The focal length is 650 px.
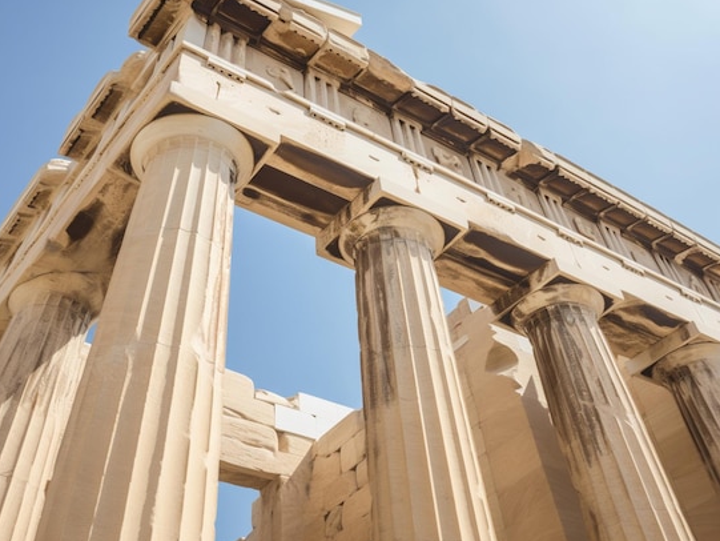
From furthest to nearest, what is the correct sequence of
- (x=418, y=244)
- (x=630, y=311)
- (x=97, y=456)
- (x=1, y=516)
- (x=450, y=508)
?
1. (x=630, y=311)
2. (x=418, y=244)
3. (x=1, y=516)
4. (x=450, y=508)
5. (x=97, y=456)

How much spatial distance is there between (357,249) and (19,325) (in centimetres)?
514

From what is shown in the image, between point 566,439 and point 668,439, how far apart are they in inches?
239

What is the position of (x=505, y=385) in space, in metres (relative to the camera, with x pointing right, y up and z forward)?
(3.02, -2.40, 13.62)

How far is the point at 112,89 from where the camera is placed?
1094 centimetres

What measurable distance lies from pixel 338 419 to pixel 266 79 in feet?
33.6

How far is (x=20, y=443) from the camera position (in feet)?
27.5

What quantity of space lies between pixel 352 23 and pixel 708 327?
9.17 meters

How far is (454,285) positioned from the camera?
11.5 metres

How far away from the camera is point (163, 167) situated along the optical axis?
24.4 ft

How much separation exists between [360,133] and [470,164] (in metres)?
2.92

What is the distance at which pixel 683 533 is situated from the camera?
8098 mm

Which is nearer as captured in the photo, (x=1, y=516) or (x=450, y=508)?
(x=450, y=508)

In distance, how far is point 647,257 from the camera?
47.1 ft

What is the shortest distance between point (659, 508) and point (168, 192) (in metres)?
7.10

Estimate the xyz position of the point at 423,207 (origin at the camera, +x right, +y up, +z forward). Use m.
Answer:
(0.95, 0.94, 9.67)

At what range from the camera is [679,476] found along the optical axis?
13.4 m

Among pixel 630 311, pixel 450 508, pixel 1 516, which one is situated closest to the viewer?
pixel 450 508

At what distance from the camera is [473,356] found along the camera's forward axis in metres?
15.0

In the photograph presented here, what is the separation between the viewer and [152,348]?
5.47 m

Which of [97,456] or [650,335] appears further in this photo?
[650,335]

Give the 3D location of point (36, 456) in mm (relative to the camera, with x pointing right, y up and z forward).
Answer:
(-4248, -2438, 8469)
